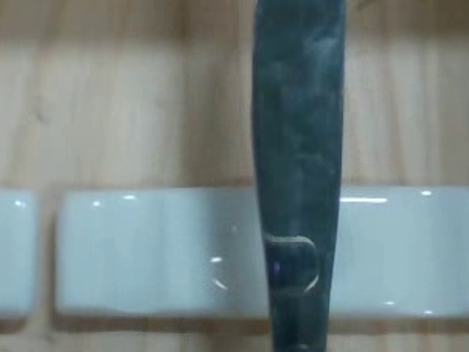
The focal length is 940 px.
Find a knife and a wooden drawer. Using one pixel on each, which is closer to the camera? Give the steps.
Knife: at (300, 27), depth ≈ 17.5 cm
Wooden drawer: at (62, 31), depth ≈ 26.4 cm
Comparison: 17.5 < 26.4
Closer to the camera: knife
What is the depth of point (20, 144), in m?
0.259
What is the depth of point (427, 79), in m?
0.259
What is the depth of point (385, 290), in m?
0.239
